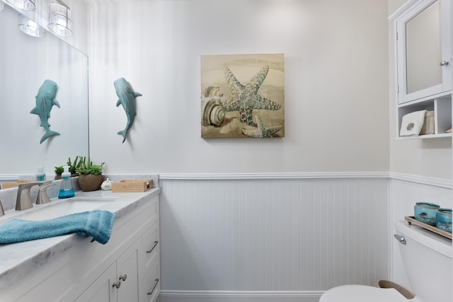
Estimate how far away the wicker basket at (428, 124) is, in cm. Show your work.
Edge pixels: (427, 110), (427, 134)
Physical span ≈ 13.8 cm
Span in pixels = 134 - 110 = 24 px
Focal length ≈ 220 px
Depth = focal length * physical span / span in pixels = 220 * 13.8 / 24 = 126.5 cm
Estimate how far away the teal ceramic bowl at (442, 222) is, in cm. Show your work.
Edge pixels: (444, 208), (443, 230)
Physical span ≈ 11.1 cm
Span in pixels = sqrt((444 - 443)^2 + (230 - 208)^2) = 22 px
Depth = focal length * physical span / span in pixels = 220 * 11.1 / 22 = 111.0 cm
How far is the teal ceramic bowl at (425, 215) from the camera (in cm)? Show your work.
Edge pixels: (413, 210), (436, 215)
Physical span ≈ 12.2 cm
Span in pixels = sqrt((436 - 413)^2 + (215 - 210)^2) = 24 px
Depth = focal length * physical span / span in pixels = 220 * 12.2 / 24 = 111.8 cm
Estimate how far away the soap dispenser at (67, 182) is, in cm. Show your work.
Edge pixels: (64, 166), (67, 198)
Physical span ≈ 21.6 cm
Span in pixels = sqrt((67 - 64)^2 + (198 - 166)^2) = 32 px
Depth = focal length * physical span / span in pixels = 220 * 21.6 / 32 = 148.5 cm
